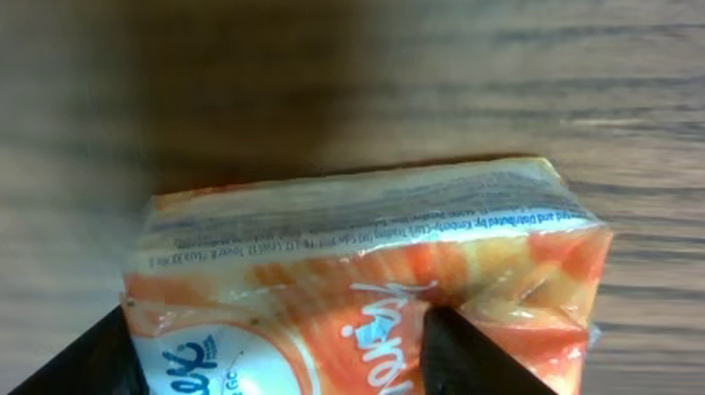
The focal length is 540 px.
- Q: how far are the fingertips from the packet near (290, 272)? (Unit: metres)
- Roughly 0.019 metres.
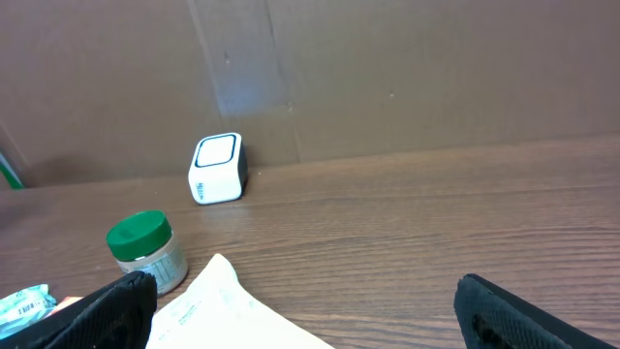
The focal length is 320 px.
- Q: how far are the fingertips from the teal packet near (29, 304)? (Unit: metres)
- Roughly 0.433 metres.
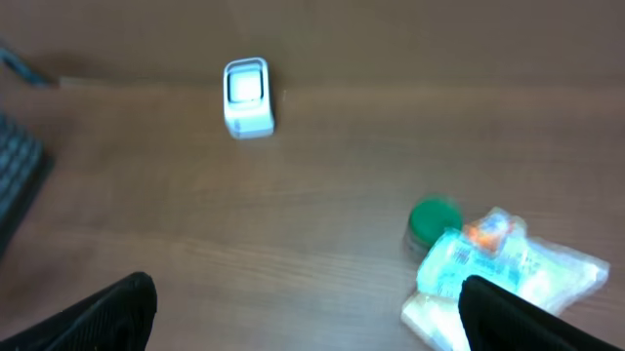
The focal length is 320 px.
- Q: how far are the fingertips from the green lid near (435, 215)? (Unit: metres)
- Roughly 0.359 metres.
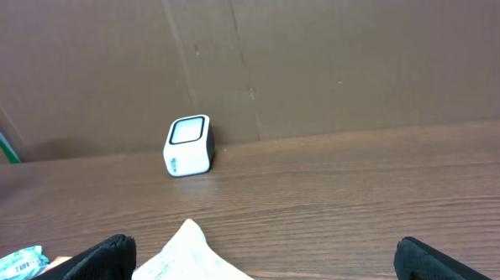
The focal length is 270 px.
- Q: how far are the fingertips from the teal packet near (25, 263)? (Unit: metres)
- Roughly 0.433 metres.
